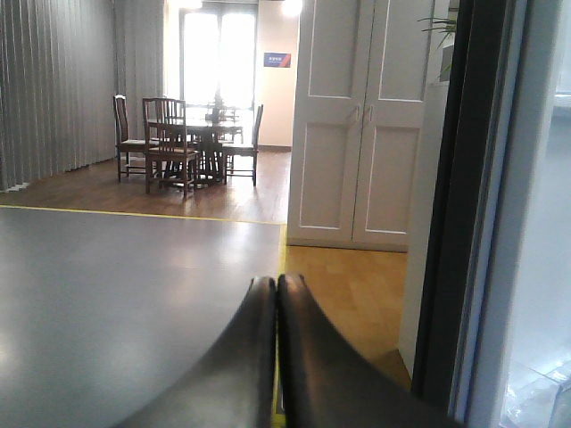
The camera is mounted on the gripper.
What depth does the camera see the white cabinet @ (357,124) at (centimeters)? Return JSON. Answer: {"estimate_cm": 322}
Which is more close to camera, point (34,301) or point (331,42)? Return JSON. Answer: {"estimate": "point (34,301)"}
How far from the camera would you say point (309,29) is (centimeters)? Return JSON. Answer: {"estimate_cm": 313}
What distance is point (475,378) from the camera at (centimeters)? Return JSON. Answer: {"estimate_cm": 51}
Point (268,323) nearer to the lens than point (319,144)? Return JSON. Answer: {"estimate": true}
